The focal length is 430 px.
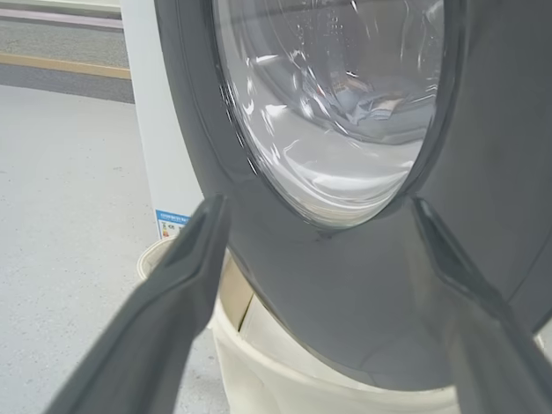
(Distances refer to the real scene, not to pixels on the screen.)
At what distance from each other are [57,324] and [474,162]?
2.351 ft

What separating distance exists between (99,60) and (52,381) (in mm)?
973

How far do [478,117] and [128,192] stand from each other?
935 millimetres

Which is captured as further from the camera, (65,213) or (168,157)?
(65,213)

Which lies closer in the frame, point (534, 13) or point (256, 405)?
point (534, 13)

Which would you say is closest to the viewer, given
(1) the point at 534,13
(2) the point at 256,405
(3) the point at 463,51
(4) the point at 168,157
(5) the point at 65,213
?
(1) the point at 534,13

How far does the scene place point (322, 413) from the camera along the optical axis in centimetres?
39.9

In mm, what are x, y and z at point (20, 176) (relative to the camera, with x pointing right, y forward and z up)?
(-578, 1050, 72)

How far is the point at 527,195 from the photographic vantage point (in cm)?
13.0

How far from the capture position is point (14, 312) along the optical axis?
28.91 inches

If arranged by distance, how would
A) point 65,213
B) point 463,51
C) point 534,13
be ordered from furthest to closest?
point 65,213, point 463,51, point 534,13

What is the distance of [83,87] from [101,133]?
25.7cm

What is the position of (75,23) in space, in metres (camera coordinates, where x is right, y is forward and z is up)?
(-0.656, 1.434, 0.601)

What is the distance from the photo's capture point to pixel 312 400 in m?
0.386

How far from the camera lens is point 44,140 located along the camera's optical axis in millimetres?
1193

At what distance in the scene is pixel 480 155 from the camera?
14.1 cm

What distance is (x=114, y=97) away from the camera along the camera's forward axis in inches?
54.23

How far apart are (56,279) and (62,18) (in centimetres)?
103.5

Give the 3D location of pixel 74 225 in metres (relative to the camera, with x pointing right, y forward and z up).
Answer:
(-0.391, 0.904, -0.035)

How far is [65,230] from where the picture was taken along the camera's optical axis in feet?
2.923

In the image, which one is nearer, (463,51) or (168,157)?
(463,51)

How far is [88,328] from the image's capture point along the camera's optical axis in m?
0.700

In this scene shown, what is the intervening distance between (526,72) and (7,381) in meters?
0.726
